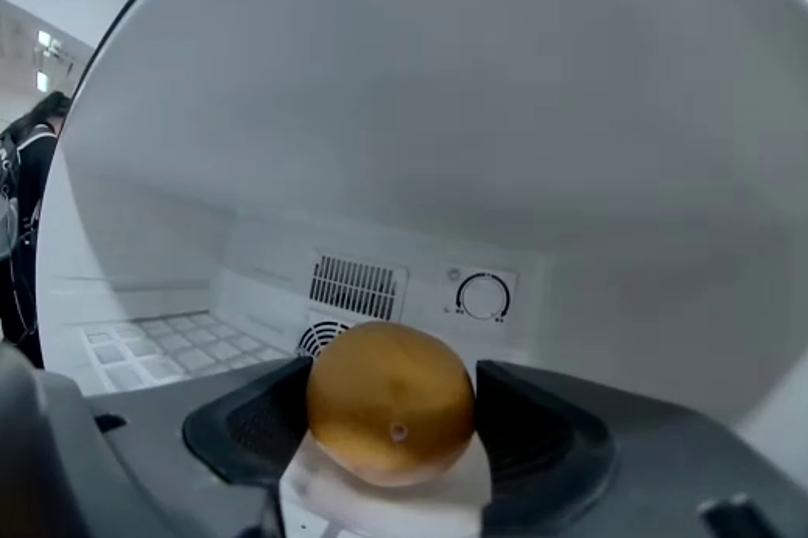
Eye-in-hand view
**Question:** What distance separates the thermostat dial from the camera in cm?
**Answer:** ~19.0 cm

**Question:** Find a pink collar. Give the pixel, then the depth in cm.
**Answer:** I can't spot any pink collar.

